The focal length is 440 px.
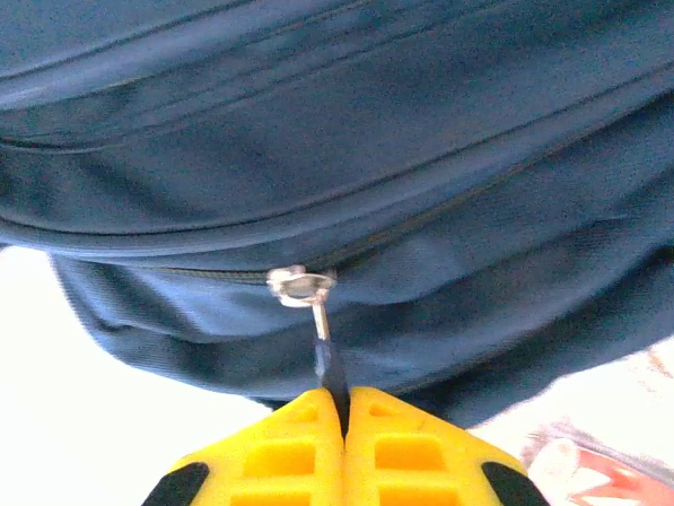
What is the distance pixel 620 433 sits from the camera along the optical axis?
184mm

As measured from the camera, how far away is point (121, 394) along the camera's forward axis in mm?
231

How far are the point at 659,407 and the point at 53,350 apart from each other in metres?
0.30

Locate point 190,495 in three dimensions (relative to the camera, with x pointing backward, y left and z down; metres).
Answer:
(-0.057, 0.019, 0.031)

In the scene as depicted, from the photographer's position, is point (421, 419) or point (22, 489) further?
point (22, 489)

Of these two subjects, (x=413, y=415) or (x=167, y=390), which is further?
(x=167, y=390)

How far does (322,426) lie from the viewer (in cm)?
7.5

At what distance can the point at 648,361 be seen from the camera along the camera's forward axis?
18.3 cm

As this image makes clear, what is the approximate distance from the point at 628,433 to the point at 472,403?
0.07 m

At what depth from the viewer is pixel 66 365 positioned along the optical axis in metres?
0.24

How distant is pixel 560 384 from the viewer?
18.9 centimetres

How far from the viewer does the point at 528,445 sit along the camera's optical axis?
19.0 centimetres

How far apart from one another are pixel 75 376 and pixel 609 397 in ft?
0.86

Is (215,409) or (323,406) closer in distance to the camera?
(323,406)

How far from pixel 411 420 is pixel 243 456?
29 millimetres

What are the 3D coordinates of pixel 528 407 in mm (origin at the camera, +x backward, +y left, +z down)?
(-191, -84, 67)

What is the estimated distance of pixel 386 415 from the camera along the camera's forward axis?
80 millimetres
